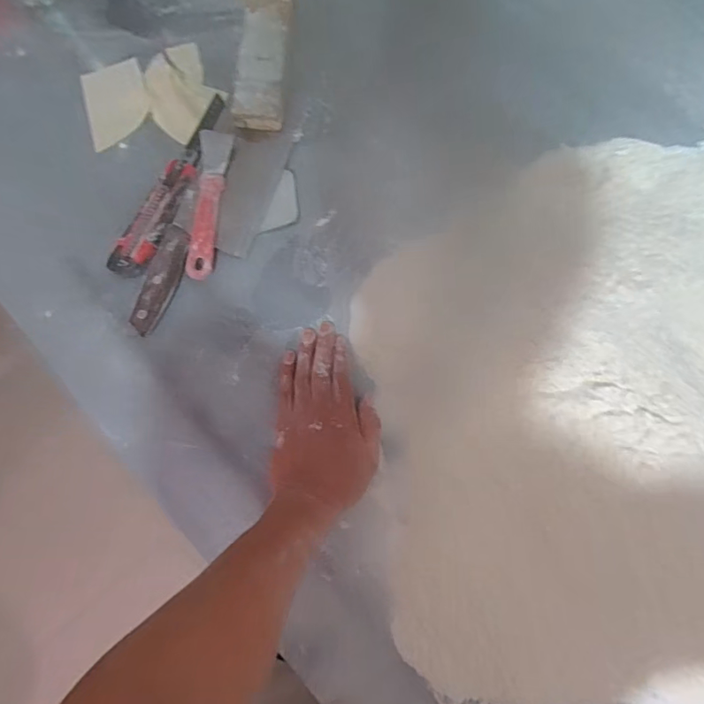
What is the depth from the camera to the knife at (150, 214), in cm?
55.9
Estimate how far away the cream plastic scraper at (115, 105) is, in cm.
58.4
